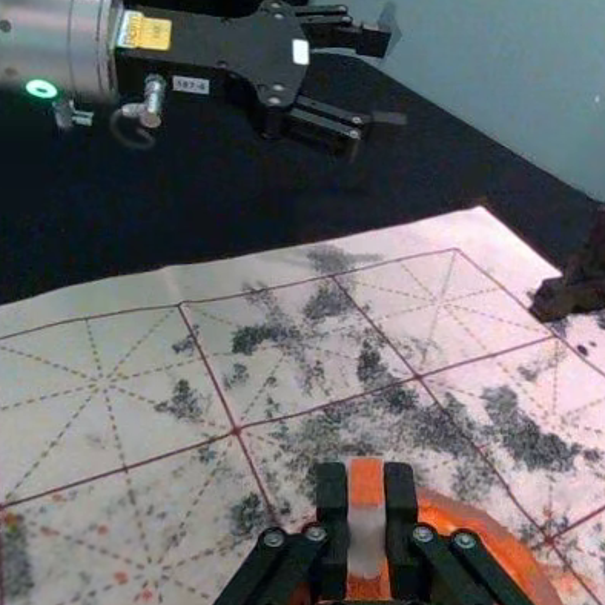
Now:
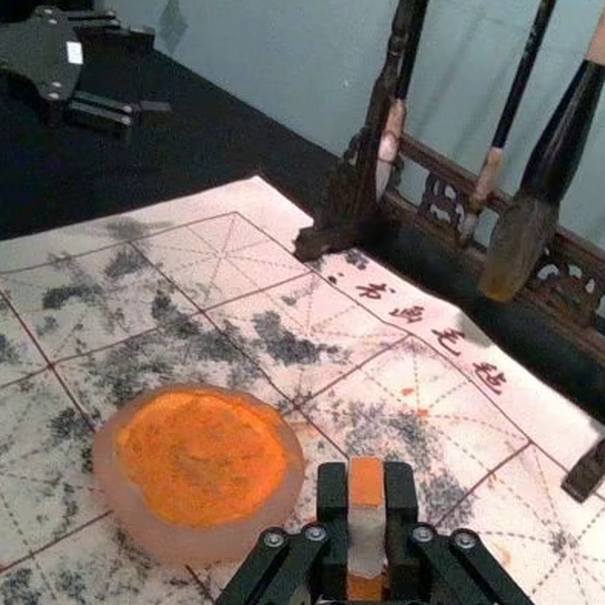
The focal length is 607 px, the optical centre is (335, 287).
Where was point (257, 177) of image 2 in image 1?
[480, 208]
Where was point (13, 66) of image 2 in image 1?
[232, 66]
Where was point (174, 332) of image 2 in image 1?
[384, 402]
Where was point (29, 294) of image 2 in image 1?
[219, 331]
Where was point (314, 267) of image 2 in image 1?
[556, 331]
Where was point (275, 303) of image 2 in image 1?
[510, 375]
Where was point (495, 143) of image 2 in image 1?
out of view
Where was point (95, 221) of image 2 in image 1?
[297, 248]
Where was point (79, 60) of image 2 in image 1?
[304, 61]
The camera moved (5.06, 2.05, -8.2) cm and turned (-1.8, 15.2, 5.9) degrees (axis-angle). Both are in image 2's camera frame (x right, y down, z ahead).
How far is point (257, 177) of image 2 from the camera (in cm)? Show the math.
Match in image 1: (480, 208)
Lens distortion: small
Corrected for the turn = (480, 208) rotated by (1.8, -15.2, -5.9) degrees = (307, 185)
Shift in x = 307 - 257 = 50 px
Pixels from centre = 307 - 335 = -28 px
Depth = (focal length × move right - pixels from centre × move ahead) / shift = (607 × 5.06 - (-28) × (-8.2)) / 50 = (3071.42 - 229.6) / 50 = 2841.82 / 50 = 56.8 cm
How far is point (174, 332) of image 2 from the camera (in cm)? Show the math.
Match in image 1: (384, 402)
Lens distortion: small
Corrected for the turn = (384, 402) rotated by (1.8, -15.2, -5.9) degrees = (233, 386)
Shift in x = 233 - 174 = 59 px
Pixels from centre = 233 - 335 = -102 px
Depth = (focal length × move right - pixels from centre × move ahead) / shift = (607 × 5.06 - (-102) × (-8.2)) / 59 = (3071.42 - 836.4) / 59 = 2235.02 / 59 = 37.9 cm
